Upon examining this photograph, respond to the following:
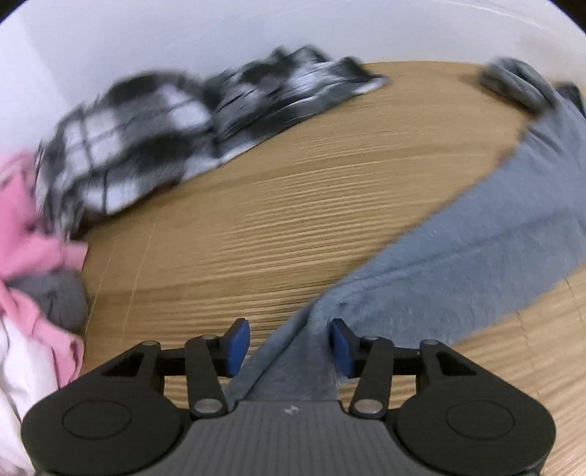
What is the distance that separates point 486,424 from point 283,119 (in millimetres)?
382

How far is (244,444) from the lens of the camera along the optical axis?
4.5 centimetres

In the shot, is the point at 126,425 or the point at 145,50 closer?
the point at 126,425

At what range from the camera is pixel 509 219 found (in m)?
0.165

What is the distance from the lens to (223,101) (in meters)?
0.372

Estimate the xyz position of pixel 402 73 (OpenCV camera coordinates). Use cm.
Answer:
(20.3, -31.7, 38.0)

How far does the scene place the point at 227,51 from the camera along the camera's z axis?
42.9cm

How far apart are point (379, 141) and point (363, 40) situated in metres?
0.306

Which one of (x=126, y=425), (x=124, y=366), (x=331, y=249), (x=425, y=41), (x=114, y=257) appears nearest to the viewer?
(x=126, y=425)

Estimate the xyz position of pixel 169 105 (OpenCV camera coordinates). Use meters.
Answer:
(-0.159, -0.197, 0.309)

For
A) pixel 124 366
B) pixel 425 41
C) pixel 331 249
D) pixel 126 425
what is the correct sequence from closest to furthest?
pixel 126 425, pixel 124 366, pixel 331 249, pixel 425 41

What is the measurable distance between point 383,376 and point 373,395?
0.011m

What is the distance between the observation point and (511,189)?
0.184m

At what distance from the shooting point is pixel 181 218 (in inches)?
11.26

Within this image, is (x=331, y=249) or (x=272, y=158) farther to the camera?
(x=272, y=158)

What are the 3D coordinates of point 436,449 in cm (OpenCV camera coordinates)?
(3.0, 4.1, 3.9)

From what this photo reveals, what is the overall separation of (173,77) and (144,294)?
31.7 cm

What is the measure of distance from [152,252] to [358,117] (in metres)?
0.296

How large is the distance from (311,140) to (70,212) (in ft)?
1.053

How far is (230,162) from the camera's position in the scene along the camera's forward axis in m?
0.326

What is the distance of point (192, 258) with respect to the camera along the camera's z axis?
0.246 metres

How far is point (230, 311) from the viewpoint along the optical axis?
7.97 inches

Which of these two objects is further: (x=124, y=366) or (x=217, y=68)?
(x=217, y=68)
